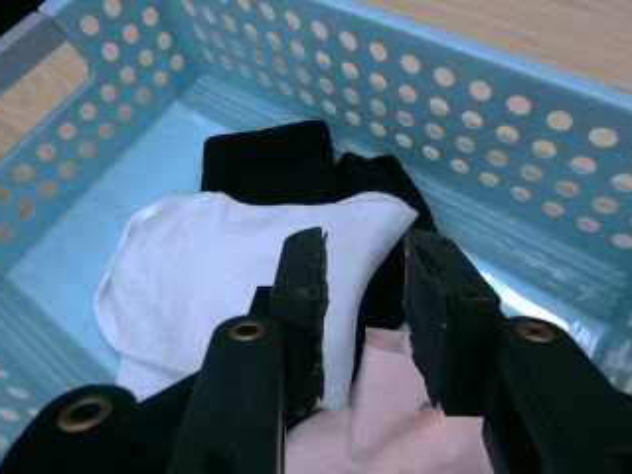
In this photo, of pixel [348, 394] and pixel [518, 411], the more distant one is pixel [348, 394].
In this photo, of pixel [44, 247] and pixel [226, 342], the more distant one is pixel [44, 247].
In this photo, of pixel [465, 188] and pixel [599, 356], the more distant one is pixel [465, 188].
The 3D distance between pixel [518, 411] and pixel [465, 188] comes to 16.0 centimeters.
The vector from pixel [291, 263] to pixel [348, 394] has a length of 9.6 centimeters.
